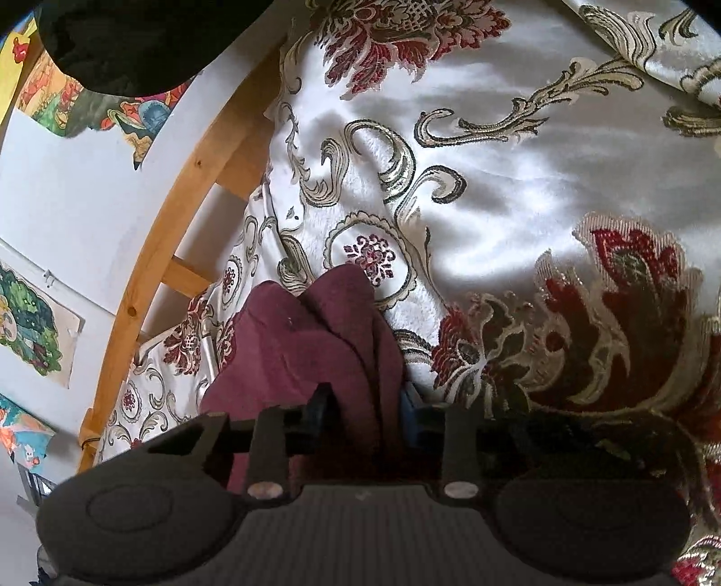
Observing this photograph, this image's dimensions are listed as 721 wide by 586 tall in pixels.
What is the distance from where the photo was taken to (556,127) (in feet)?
0.341

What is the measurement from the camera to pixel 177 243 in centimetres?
45.3

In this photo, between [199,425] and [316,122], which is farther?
[316,122]

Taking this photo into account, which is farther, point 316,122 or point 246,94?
point 246,94

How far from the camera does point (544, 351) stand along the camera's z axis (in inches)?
3.85

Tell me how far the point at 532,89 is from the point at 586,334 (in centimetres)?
12.4

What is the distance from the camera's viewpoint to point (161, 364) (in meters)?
0.499

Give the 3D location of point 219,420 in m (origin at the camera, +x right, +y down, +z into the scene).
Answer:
(-0.040, 0.030, 0.083)

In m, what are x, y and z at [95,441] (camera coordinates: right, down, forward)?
(-0.662, 0.315, 0.580)

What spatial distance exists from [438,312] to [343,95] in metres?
0.164

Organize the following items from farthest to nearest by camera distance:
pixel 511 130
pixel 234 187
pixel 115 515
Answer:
1. pixel 234 187
2. pixel 511 130
3. pixel 115 515

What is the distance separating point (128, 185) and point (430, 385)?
58.0cm

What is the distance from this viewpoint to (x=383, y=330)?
16.0 cm

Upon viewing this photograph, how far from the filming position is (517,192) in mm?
112

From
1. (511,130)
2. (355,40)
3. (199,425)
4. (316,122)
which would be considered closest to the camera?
(199,425)

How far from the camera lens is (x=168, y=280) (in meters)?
0.480

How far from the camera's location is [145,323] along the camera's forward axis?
0.516m

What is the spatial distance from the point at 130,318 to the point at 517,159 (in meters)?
0.613

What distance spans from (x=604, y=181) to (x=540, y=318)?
49 millimetres

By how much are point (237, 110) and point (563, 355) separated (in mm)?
475

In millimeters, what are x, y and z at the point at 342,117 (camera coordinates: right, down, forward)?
(-15, -134, 202)

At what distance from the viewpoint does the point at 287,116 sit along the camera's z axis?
0.307 m
